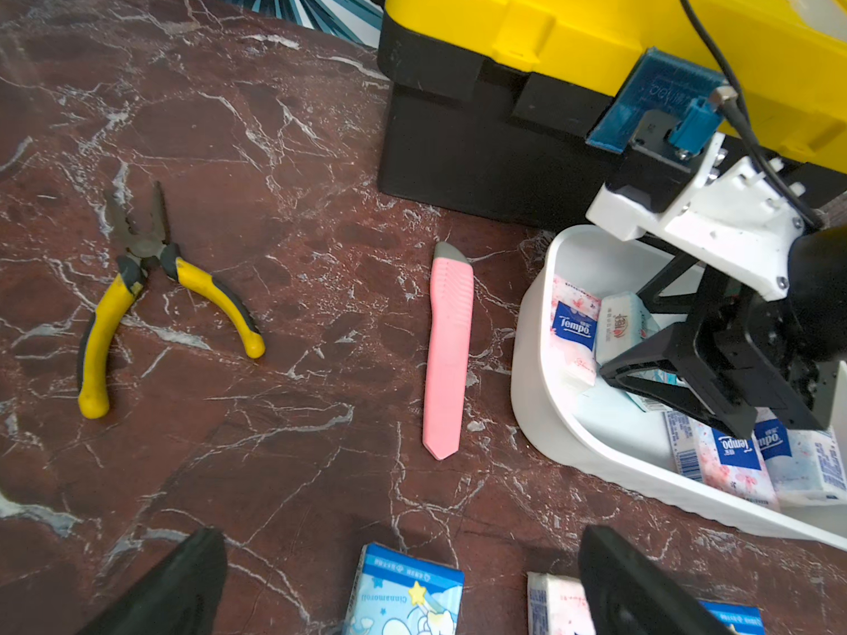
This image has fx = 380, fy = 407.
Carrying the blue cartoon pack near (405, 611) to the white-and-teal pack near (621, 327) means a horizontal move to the right in the frame.
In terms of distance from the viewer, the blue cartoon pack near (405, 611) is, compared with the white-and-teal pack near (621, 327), closer.
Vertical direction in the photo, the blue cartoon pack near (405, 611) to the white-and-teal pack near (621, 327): up.
